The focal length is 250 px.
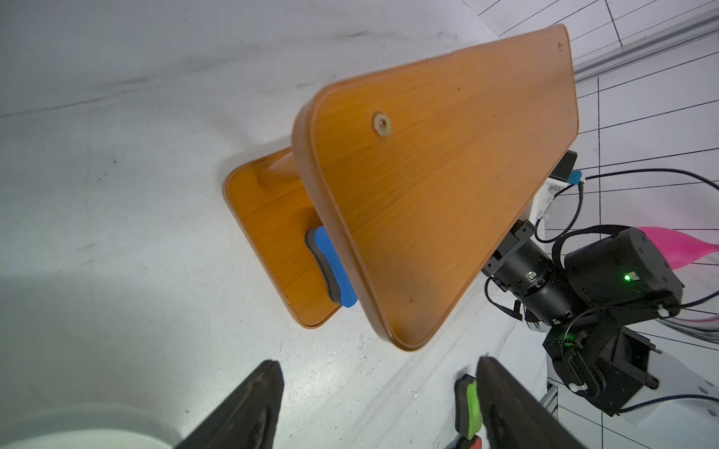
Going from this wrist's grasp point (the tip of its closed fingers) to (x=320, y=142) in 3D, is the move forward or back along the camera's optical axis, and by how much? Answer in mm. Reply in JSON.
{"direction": "back", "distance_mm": 22}

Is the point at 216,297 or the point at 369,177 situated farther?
the point at 216,297

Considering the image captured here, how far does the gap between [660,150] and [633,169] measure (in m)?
0.05

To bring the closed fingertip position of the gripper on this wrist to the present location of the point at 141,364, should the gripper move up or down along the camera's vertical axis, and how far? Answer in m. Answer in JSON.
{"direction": "down", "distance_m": 0.029}

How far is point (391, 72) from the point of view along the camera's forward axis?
0.09 meters

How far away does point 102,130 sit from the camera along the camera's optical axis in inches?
5.69

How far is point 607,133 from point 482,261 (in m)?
0.68

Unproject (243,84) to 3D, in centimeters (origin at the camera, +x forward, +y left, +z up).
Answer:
(19.1, 9.8, 10.1)

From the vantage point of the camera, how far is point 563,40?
0.22m

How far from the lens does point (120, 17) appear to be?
150mm

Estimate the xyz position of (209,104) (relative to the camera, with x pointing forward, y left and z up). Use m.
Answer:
(0.177, 0.115, 0.080)

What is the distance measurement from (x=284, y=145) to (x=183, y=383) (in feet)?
0.57

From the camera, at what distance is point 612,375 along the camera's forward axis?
22.1cm

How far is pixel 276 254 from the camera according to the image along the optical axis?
0.20 meters

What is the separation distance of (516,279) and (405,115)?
0.22 meters

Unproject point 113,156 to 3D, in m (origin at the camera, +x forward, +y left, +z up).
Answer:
(0.147, 0.151, 0.038)

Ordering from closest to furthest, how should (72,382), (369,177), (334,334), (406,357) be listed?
(369,177) < (72,382) < (334,334) < (406,357)

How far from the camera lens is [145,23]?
0.514 ft

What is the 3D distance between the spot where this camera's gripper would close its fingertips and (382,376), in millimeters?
210

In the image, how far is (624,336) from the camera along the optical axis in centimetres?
22.5

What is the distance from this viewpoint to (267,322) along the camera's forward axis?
0.20m

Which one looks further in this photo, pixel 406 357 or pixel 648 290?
pixel 406 357

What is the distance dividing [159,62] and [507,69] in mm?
217

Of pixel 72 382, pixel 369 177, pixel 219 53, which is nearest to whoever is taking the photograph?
pixel 369 177

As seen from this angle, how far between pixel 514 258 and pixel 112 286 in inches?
11.92

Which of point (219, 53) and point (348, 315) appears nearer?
point (219, 53)

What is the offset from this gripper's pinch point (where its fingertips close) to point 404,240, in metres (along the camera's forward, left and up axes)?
(0.000, -0.012, 0.045)
